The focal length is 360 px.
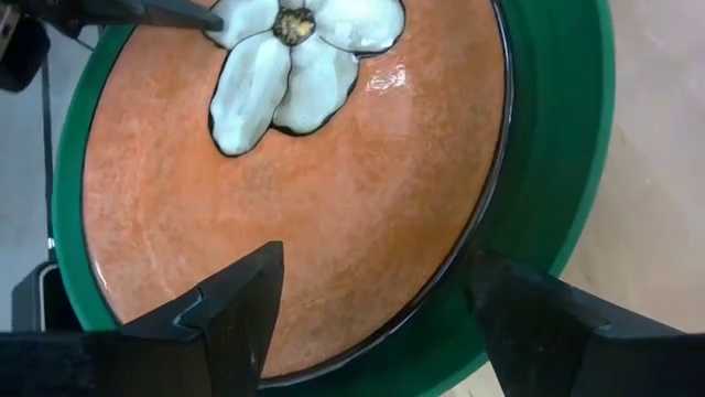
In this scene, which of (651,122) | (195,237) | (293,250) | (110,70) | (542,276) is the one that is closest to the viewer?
(542,276)

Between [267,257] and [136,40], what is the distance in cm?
17.3

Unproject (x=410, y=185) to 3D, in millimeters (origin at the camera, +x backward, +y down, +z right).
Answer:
(-131, -3, 22)

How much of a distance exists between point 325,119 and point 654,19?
0.113m

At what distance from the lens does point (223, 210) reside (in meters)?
0.167

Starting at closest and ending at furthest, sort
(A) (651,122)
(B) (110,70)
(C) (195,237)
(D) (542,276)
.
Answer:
(D) (542,276)
(A) (651,122)
(C) (195,237)
(B) (110,70)

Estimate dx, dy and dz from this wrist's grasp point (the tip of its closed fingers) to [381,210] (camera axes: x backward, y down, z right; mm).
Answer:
(-25, -13, 1)

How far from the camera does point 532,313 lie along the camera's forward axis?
0.073m

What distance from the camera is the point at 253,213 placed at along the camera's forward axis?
15.8 cm

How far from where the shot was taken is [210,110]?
18.3 centimetres

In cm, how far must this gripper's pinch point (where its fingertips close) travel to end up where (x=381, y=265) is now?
2.1

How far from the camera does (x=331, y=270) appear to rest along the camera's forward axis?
0.135 metres

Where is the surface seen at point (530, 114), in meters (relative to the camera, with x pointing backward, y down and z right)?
(-0.114, -0.026, 0.057)

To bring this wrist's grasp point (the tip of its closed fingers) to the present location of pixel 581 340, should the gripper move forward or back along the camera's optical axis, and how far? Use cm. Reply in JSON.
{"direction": "back", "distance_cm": 4.9}

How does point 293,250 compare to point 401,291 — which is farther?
point 293,250

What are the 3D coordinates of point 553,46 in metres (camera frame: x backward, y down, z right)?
(-0.109, -0.045, 0.062)

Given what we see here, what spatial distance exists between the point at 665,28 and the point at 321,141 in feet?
0.385

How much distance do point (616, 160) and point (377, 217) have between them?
76mm

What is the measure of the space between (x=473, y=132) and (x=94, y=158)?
0.627 ft

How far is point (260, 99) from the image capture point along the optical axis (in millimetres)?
169

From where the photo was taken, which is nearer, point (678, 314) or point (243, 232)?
point (678, 314)

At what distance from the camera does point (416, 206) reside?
128 millimetres

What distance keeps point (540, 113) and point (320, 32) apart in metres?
0.098

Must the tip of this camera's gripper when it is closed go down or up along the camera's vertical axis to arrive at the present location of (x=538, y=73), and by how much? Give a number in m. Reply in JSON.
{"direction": "up", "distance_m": 0.057}

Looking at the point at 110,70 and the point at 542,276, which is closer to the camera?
the point at 542,276

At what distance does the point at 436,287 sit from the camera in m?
0.118

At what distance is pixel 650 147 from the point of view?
0.326ft
